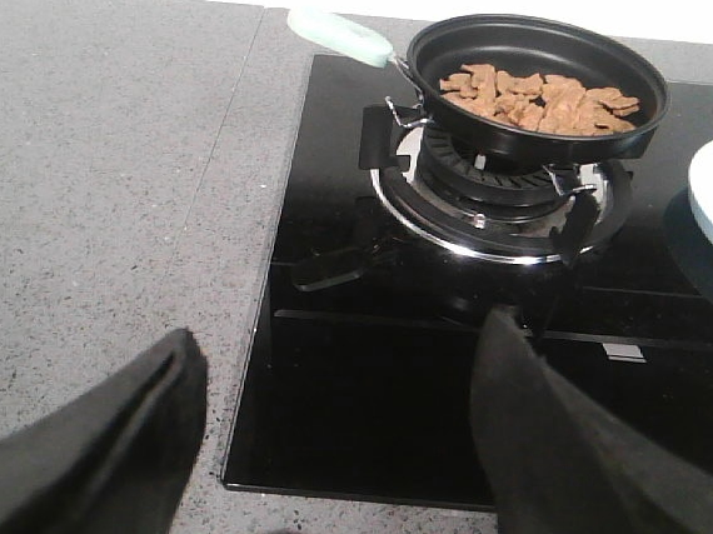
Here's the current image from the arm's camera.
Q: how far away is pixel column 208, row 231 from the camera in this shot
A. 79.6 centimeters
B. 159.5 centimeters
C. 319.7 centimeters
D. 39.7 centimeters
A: D
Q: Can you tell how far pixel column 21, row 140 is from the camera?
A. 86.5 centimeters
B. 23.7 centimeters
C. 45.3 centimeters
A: C
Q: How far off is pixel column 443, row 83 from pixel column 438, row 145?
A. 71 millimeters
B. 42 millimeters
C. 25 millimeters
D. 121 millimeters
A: B
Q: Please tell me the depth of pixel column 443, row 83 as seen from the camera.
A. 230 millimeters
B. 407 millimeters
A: B
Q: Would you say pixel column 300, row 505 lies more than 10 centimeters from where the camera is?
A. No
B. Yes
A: B
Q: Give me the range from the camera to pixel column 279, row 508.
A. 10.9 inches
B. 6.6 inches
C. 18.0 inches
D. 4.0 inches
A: A
